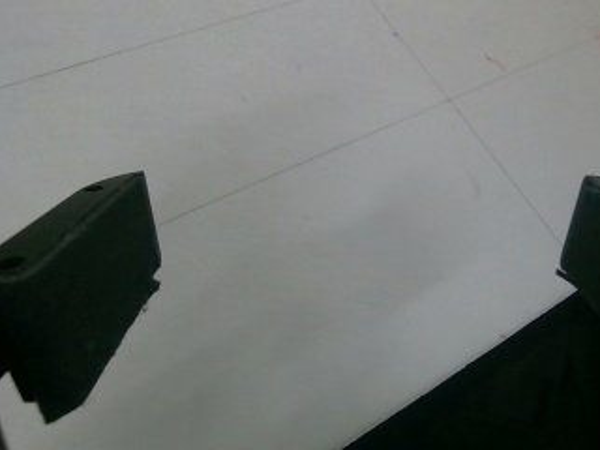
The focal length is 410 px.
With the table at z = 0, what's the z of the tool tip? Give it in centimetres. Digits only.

6.3

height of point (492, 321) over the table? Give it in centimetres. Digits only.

0.0

